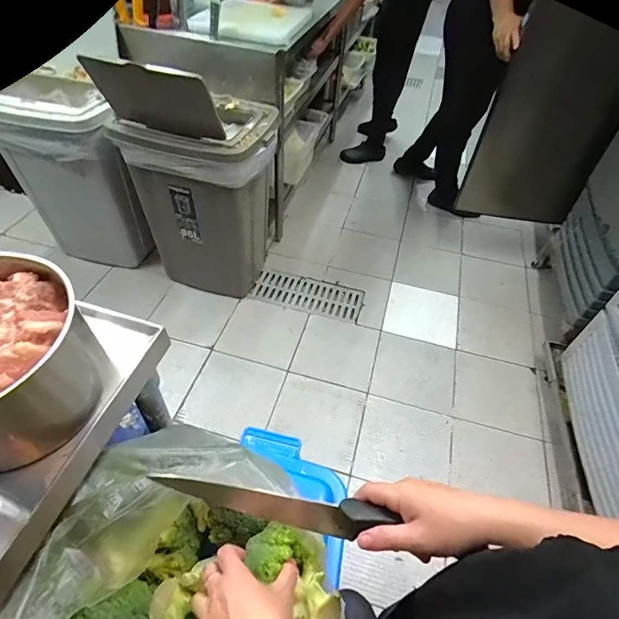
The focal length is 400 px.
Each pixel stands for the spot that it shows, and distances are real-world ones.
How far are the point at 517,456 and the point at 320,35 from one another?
1.820 meters

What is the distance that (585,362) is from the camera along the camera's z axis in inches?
50.12

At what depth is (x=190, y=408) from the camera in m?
1.364

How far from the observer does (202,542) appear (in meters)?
0.495

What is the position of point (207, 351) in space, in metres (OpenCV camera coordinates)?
(-0.382, 0.155, 1.491)

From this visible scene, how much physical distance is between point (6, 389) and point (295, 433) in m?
1.074

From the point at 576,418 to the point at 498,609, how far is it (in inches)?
51.32

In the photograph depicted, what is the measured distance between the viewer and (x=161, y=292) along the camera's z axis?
6.090 ft

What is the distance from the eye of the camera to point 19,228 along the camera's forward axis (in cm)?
188.4

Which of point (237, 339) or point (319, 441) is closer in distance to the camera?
point (319, 441)

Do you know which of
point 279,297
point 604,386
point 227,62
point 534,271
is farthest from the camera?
point 534,271

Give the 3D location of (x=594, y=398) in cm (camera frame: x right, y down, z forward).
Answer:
(88.4, 27.7, 123.9)

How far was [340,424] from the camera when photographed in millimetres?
1320

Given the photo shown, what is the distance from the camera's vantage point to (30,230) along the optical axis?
6.207ft

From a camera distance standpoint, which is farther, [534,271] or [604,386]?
[534,271]

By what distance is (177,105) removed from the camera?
3.552ft

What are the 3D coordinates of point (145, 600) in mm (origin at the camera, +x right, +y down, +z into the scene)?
(-187, 331, 456)

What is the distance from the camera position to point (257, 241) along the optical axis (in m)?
1.613

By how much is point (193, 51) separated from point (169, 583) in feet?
4.933

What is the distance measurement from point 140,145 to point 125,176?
29.9cm

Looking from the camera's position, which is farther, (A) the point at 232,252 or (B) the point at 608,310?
(A) the point at 232,252

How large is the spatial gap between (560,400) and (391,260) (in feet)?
3.270

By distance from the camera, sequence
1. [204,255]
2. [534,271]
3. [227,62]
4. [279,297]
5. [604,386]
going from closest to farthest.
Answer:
[604,386] < [227,62] < [204,255] < [279,297] < [534,271]
